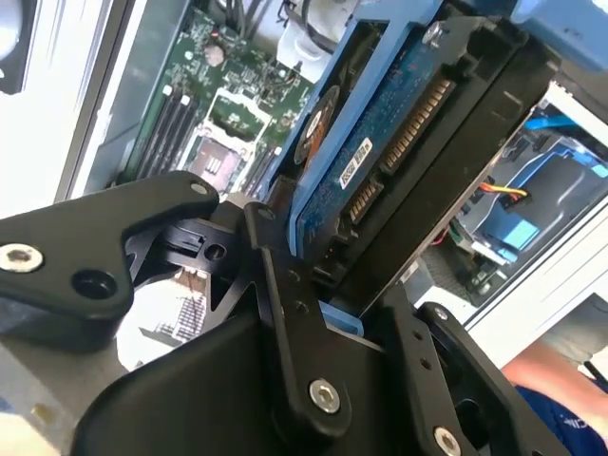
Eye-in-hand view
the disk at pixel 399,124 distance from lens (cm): 9.3
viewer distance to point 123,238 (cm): 7.9
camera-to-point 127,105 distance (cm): 35.8
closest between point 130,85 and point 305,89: point 130,85
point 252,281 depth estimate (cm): 9.5
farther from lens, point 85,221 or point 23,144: point 23,144
